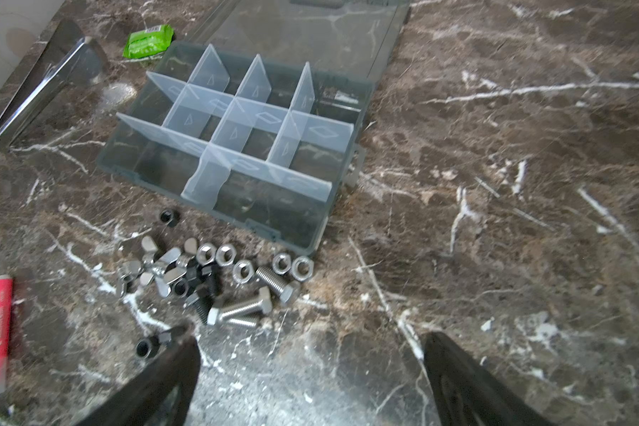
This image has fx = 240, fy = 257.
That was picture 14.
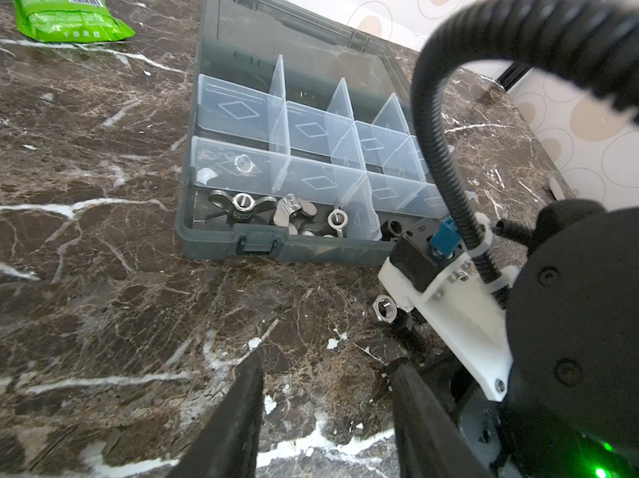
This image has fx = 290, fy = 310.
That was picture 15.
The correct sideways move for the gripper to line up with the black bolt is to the right.
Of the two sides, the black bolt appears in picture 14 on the left.
